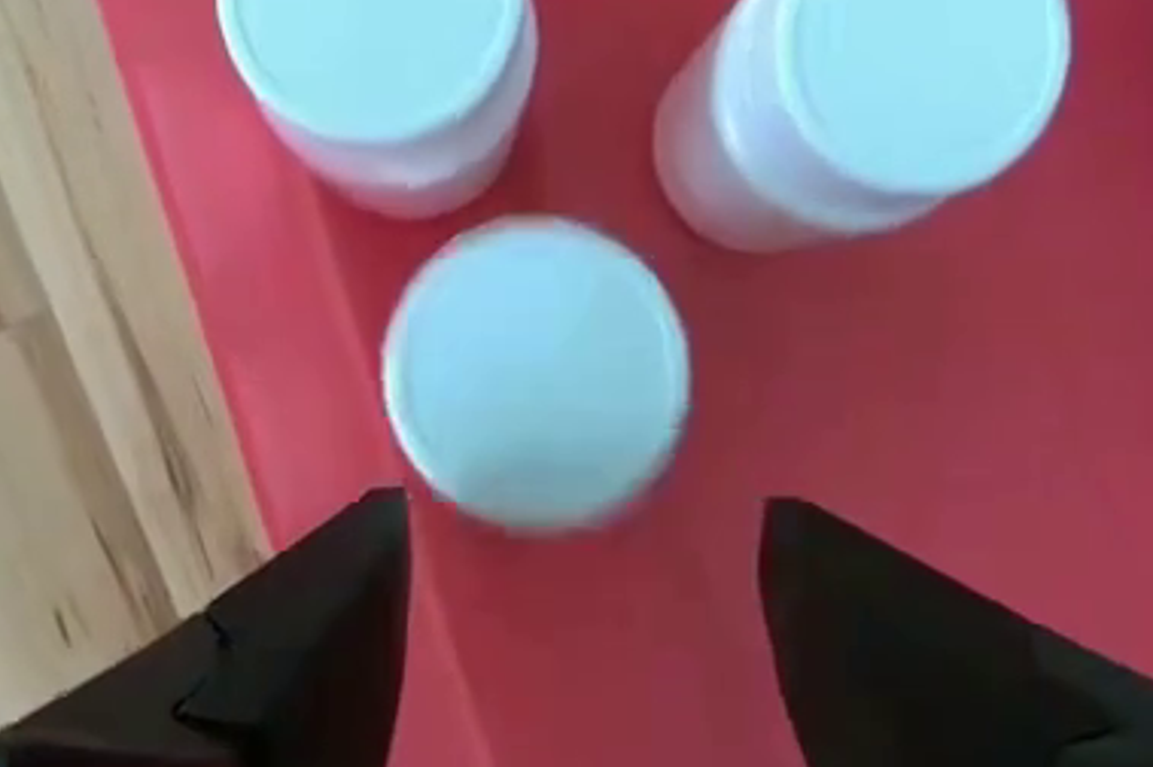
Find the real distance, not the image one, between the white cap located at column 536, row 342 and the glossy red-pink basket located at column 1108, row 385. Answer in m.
About 0.139 m.

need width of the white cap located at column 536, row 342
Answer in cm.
About 3.5 cm.

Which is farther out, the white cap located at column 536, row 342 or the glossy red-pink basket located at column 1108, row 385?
The glossy red-pink basket.

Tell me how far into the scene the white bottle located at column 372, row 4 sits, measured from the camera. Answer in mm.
About 112 mm.

